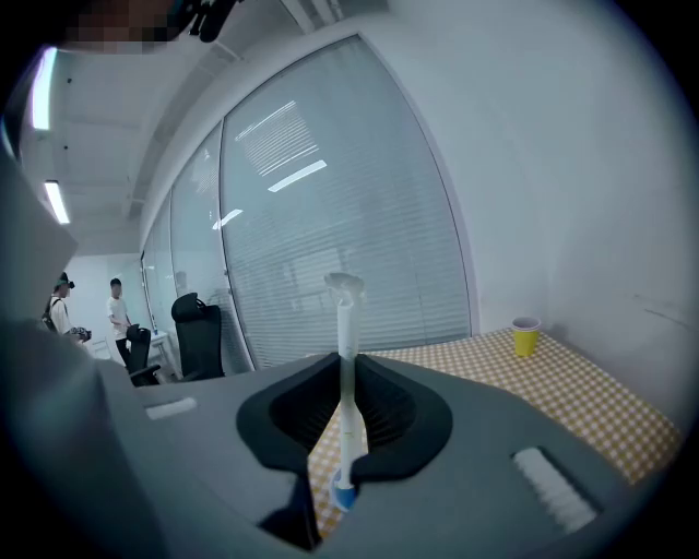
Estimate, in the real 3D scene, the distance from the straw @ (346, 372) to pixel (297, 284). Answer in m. 0.590 m
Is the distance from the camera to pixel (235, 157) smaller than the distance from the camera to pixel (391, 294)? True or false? false
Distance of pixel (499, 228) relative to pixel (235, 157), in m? 1.283 m
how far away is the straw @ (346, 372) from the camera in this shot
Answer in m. 0.101 m
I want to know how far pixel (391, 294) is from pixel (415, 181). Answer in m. 0.376 m
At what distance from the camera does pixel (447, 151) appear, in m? 0.403 m
